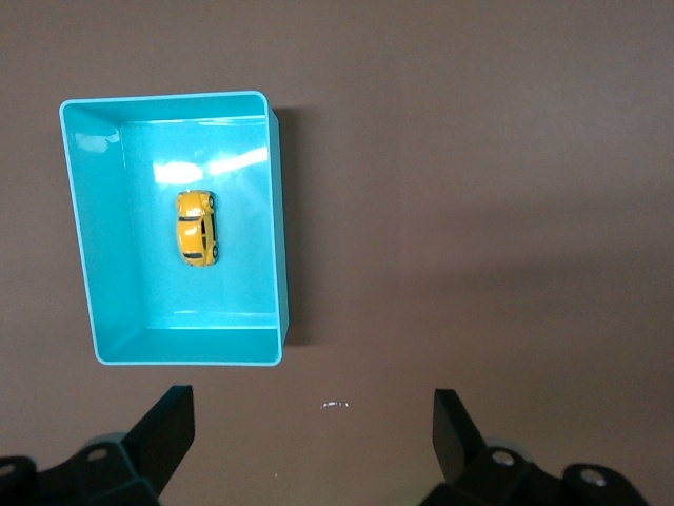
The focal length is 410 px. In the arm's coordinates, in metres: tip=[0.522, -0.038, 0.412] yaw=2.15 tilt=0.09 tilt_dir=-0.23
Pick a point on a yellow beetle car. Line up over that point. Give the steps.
Yellow beetle car: pixel (195, 205)
Where the gripper would land: (351, 258)
Error right in the image ≈ -0.205 m
Error up in the image ≈ 0.079 m
Image right, in the arm's axes = (cos(yaw), sin(yaw)) = (cos(2.15), sin(2.15)) = (-0.547, 0.837)
Image up, in the arm's axes = (-sin(yaw), cos(yaw)) = (-0.837, -0.547)
Move = error right × image right + error up × image up = -0.205 × (-0.547, 0.837) + 0.079 × (-0.837, -0.547) = (0.046, -0.215) m
New position = tip + move = (0.522, -0.038) + (0.046, -0.215) = (0.568, -0.253) m
Distance to move = √(0.046² + (-0.215)²) = 0.220 m
Lined up before moving (within 0.02 m)? 0.220 ≥ 0.02, so no
